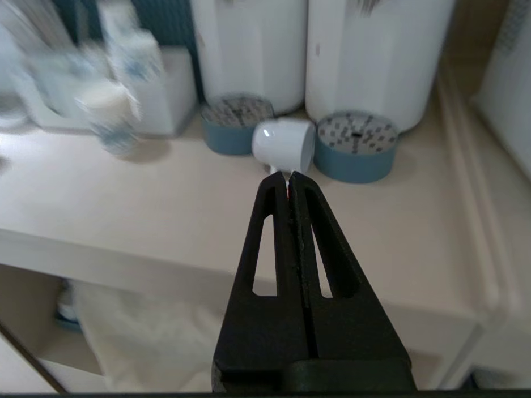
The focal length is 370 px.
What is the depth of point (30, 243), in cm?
49.5
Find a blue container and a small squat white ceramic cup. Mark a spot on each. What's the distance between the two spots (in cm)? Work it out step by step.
Blue container: at (357, 136), depth ≈ 52.8 cm
Small squat white ceramic cup: at (284, 136), depth ≈ 50.1 cm
Gap in the image plane ≈ 10.7 cm
Depth gap = 52.8 - 50.1 = 2.7 cm
Total distance = sqrt(gap in the image plane^2 + depth gap^2) = sqrt(10.7^2 + 2.7^2) = 11.0 cm
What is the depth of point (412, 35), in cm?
49.0
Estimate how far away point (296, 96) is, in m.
0.658
